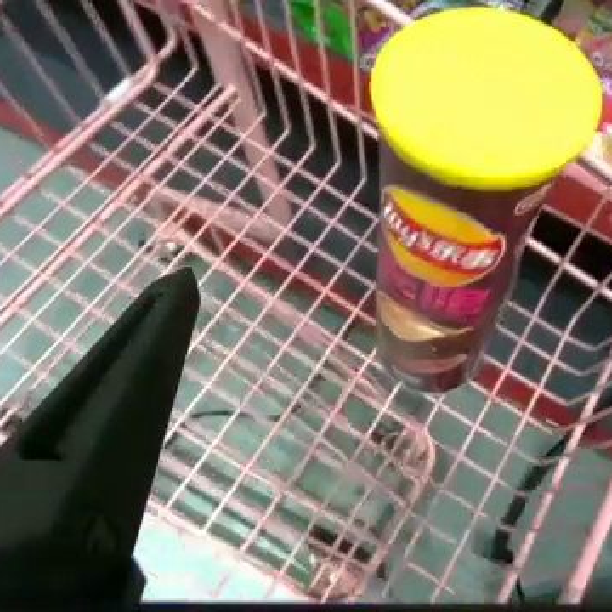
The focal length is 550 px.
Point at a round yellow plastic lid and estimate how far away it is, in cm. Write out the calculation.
Position in the image: (487, 87)
Edges: (373, 98), (600, 98)
Apparent span = 600 - 373 = 227 px
Physical span ≈ 7.0 cm
Depth = focal length × physical span / apparent span = 550 × 7.0 / 227 = 17.0 cm
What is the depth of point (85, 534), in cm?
7.8
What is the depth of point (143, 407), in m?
0.099
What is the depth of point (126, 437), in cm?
9.2
